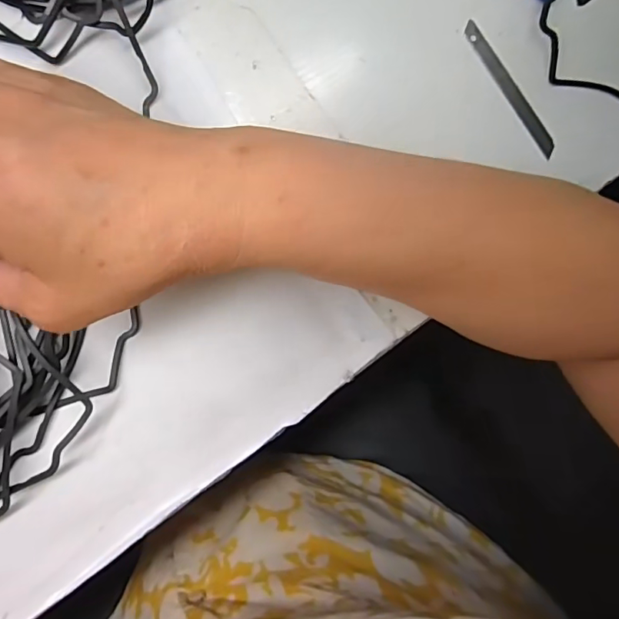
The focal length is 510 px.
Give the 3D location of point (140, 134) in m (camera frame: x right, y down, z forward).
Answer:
(-0.054, -0.056, 0.150)

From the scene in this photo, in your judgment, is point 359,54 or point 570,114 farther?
point 570,114

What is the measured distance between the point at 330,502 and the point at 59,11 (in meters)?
0.36

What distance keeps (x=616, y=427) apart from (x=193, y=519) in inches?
11.64

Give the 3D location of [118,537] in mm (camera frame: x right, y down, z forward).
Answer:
(-84, 97, 223)

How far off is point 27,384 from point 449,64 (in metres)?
0.25

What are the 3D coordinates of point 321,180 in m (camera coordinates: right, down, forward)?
(0.003, -0.043, 0.163)

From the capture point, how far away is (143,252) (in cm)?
14.5

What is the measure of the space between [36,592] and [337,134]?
0.796 ft

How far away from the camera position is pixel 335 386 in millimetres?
246

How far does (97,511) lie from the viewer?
8.72 inches

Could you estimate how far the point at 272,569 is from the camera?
0.35m

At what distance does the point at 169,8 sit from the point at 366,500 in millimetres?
369

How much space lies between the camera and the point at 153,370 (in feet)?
0.73

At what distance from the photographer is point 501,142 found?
0.26 meters

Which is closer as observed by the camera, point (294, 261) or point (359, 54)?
point (294, 261)

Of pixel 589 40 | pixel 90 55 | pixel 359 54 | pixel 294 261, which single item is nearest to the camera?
pixel 294 261

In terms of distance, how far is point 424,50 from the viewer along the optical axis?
24.6 cm

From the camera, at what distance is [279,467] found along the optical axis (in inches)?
17.25

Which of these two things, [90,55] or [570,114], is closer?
[90,55]

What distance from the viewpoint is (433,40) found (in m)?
0.25

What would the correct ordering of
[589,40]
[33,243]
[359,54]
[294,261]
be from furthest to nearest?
[589,40] → [359,54] → [294,261] → [33,243]

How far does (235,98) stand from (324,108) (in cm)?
4.3
